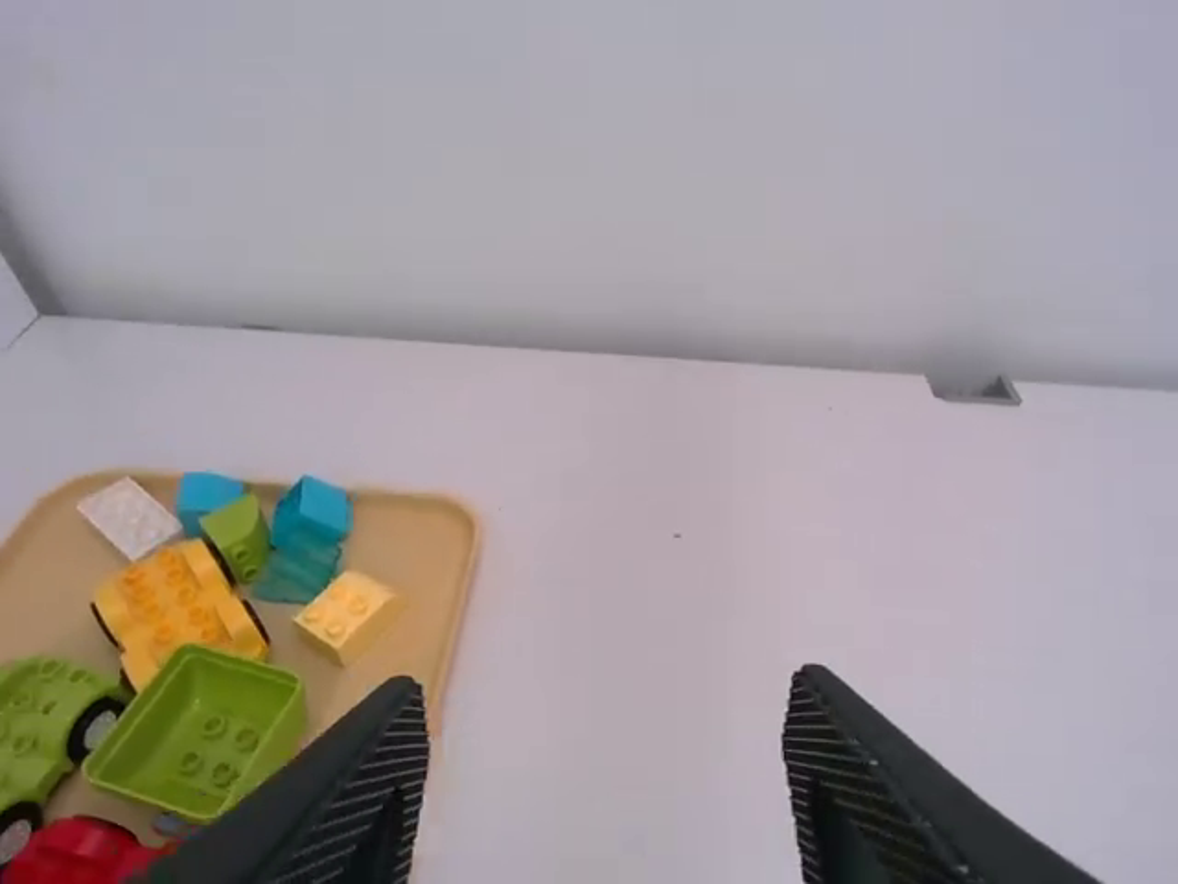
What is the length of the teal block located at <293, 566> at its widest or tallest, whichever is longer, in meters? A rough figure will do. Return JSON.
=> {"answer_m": 0.04}
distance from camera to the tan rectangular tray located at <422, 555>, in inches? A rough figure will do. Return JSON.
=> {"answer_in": 16}
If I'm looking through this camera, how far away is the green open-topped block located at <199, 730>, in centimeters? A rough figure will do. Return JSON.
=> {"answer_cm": 31}
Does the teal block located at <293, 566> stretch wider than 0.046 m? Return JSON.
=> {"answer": false}
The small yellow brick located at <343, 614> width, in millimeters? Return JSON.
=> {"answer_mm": 43}
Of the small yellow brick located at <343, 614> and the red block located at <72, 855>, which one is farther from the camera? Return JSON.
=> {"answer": "small yellow brick"}
